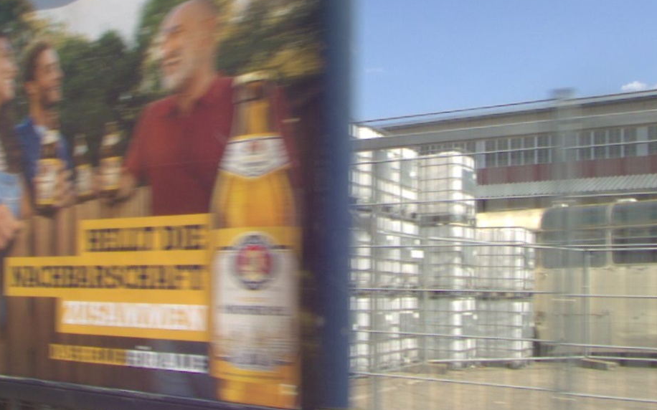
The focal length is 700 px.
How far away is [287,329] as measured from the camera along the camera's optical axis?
3574mm

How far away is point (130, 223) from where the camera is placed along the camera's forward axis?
416cm

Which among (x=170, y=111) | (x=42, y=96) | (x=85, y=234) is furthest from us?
(x=42, y=96)

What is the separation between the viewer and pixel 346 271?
340cm

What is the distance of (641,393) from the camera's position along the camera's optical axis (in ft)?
29.2

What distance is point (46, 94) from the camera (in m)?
4.60

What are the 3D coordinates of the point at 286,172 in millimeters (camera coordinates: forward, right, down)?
(3642, -220, -161)

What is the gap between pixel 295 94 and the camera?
3596 millimetres

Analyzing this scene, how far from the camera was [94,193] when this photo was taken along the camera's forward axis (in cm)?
430

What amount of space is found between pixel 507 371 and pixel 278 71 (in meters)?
8.86

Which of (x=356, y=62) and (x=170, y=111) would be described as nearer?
(x=356, y=62)

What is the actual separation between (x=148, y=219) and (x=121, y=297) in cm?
48

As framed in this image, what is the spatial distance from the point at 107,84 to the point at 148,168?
2.03ft

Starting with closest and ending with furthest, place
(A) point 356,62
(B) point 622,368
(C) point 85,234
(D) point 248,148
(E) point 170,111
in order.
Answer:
(A) point 356,62
(D) point 248,148
(E) point 170,111
(C) point 85,234
(B) point 622,368

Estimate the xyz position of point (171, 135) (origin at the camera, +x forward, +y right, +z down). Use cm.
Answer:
(405, -91, -39)

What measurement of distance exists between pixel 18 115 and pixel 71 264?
109 cm

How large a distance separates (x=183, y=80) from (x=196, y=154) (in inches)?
16.5

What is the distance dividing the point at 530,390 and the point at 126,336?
6294mm

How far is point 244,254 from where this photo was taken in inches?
147

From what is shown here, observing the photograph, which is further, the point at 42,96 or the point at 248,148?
the point at 42,96

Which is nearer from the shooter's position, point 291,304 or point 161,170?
point 291,304

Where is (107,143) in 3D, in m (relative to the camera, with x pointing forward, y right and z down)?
(4.31, -1.36, -0.36)

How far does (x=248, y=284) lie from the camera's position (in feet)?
12.2
